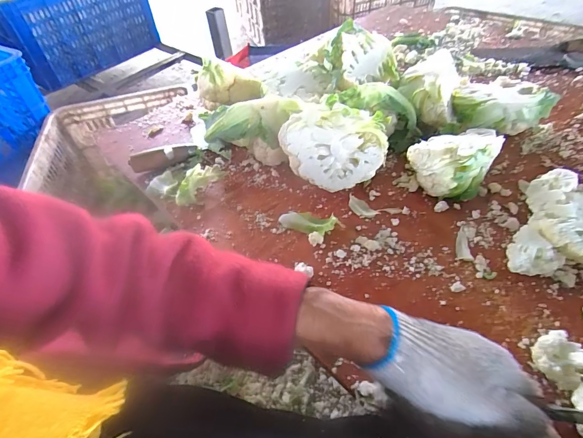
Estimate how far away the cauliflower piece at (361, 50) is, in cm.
56.0
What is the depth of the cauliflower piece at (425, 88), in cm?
52.1
